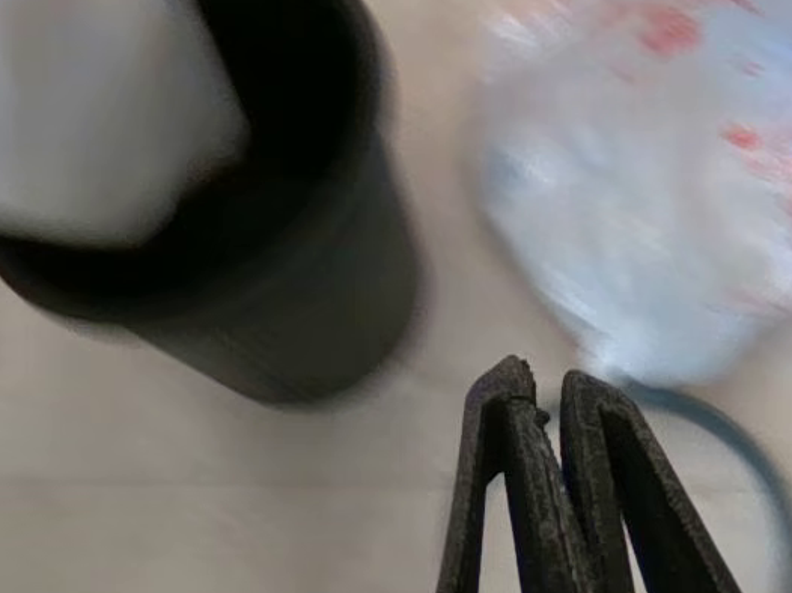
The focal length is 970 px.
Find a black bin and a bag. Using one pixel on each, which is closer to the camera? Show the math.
Black bin: at (265, 289), depth ≈ 50.7 cm
Bag: at (706, 86), depth ≈ 67.3 cm
Depths: 50.7 < 67.3
Closer to the camera: black bin
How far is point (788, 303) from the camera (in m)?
0.639
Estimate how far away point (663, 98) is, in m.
0.672
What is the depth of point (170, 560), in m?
0.751
